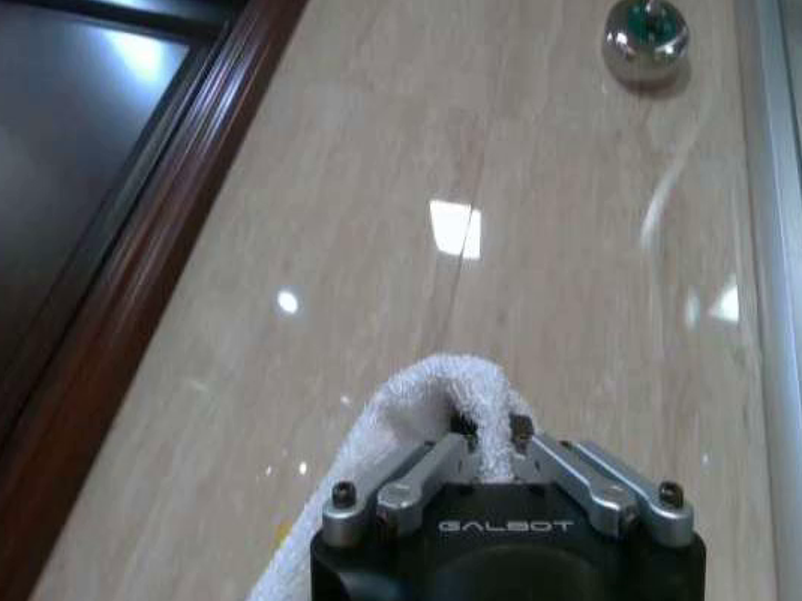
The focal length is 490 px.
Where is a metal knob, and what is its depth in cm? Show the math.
Pixel: (645, 35)
Opposite edges: (603, 39), (688, 39)
Apparent size = 688 - 603 = 85 px
Physical size ≈ 8.8 cm
Depth = focal length × physical size / apparent size = 490 × 8.8 / 85 = 50.7 cm
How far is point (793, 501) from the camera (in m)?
0.333
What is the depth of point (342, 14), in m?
0.581
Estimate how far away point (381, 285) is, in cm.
43.7
